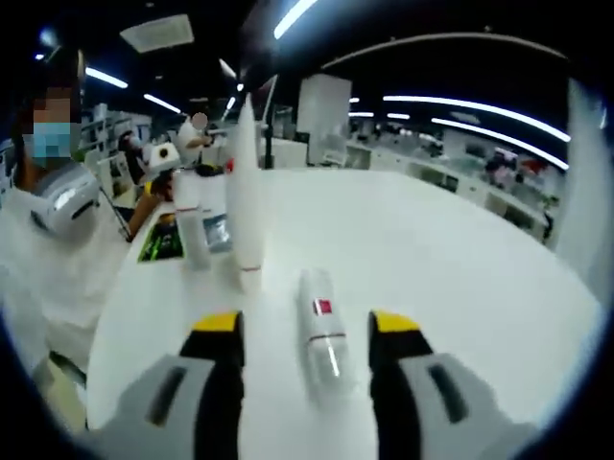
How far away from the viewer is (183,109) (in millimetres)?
3845

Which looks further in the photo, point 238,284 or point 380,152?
point 380,152

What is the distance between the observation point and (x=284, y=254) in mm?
270

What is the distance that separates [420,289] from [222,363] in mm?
235

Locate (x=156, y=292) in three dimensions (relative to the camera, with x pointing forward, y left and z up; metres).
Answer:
(0.174, 0.168, -0.075)

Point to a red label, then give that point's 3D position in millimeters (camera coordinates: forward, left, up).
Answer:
(323, 307), at (155, -15, -65)

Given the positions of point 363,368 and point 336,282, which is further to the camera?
point 336,282

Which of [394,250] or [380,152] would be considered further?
[380,152]

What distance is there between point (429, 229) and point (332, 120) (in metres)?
4.666

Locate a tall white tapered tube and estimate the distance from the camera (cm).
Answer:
(245, 192), 15.0 cm

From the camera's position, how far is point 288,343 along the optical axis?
0.490ft

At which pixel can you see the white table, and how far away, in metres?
[451,259], 0.275 metres

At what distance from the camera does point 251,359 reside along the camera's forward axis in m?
0.131

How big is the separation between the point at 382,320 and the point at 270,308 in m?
0.125

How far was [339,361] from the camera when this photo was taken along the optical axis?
0.369ft

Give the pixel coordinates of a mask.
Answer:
(53, 206)

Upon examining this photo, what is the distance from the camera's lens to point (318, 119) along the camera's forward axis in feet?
13.715

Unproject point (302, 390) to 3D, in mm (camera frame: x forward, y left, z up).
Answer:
(111, 2, -119)

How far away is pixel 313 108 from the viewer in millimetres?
4073

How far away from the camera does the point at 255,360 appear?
131mm

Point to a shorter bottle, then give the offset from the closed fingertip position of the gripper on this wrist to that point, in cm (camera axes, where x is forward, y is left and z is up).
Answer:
[192,235], offset (7.0, 13.6, 4.6)

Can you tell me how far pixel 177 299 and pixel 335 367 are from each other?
6.68 inches
